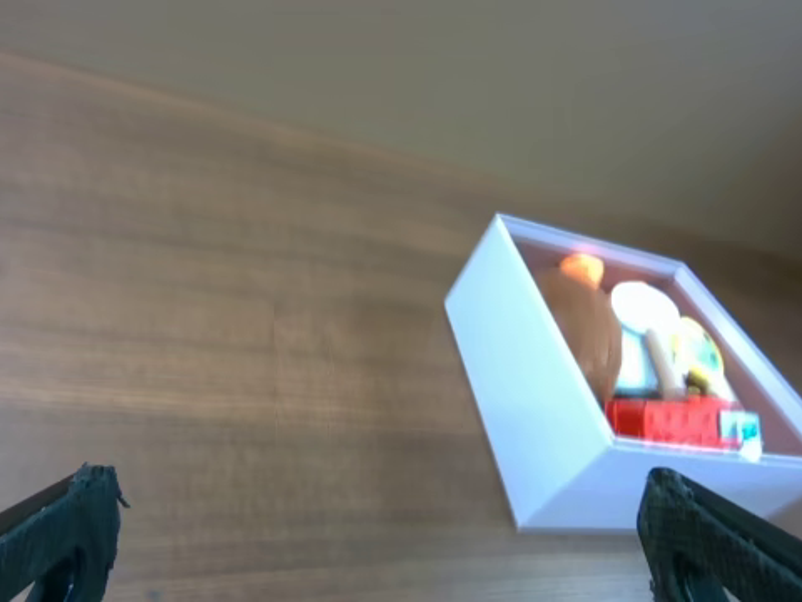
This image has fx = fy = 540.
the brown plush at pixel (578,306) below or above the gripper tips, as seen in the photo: above
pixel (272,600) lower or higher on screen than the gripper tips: lower
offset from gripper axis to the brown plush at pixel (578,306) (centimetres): 13 to the right / 9 down
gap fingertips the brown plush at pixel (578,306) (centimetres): 30
